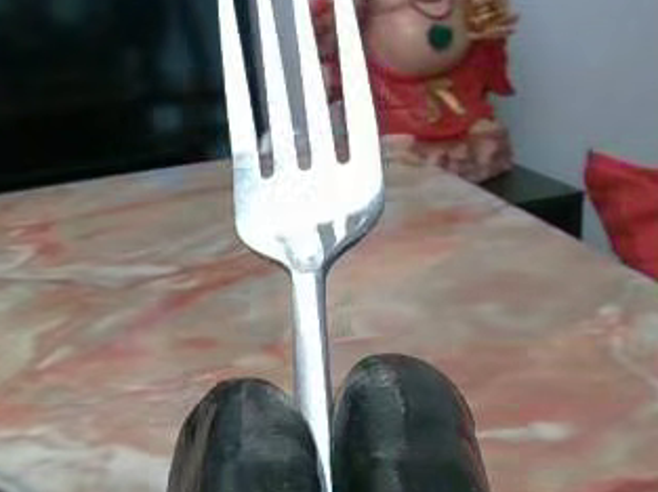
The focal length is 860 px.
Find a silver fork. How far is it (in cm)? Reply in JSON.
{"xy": [299, 213], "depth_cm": 12.9}
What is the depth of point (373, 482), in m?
0.08
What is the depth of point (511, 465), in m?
0.34
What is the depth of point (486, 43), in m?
1.32
